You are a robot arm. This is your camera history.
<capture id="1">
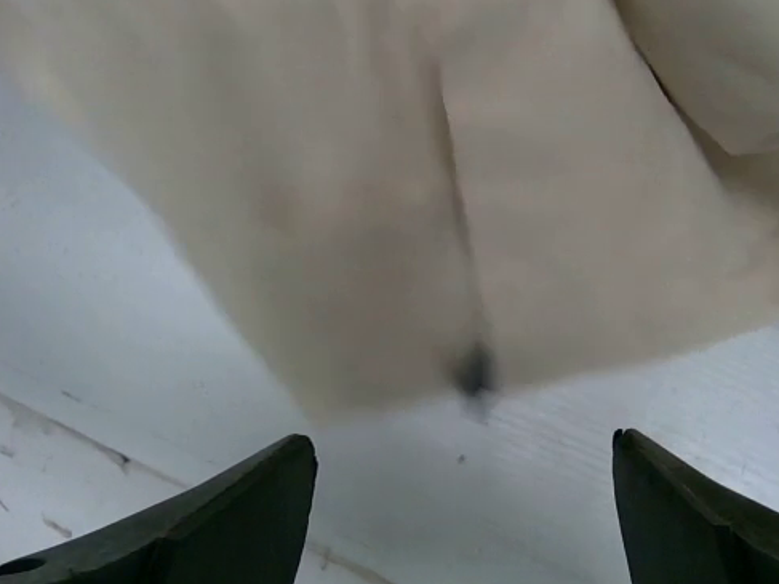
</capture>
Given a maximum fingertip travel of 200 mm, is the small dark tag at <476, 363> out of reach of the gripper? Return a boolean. False
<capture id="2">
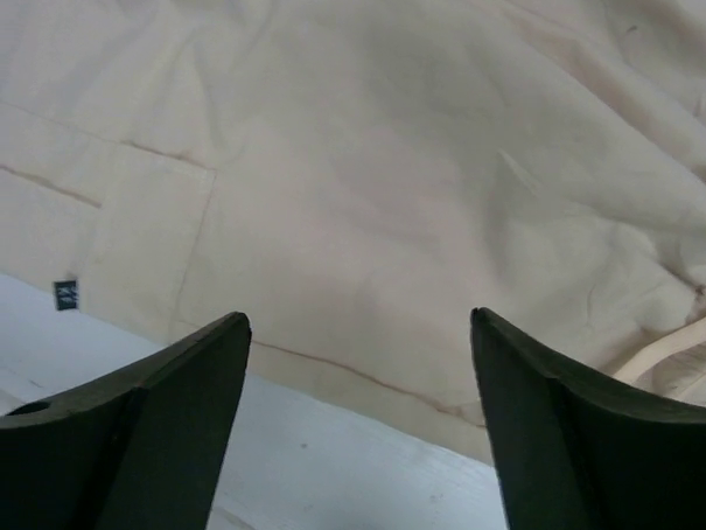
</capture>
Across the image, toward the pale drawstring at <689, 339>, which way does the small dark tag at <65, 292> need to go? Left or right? Right.
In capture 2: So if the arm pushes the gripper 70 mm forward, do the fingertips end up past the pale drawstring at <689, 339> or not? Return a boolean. True
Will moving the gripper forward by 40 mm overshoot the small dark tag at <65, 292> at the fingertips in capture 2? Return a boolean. False
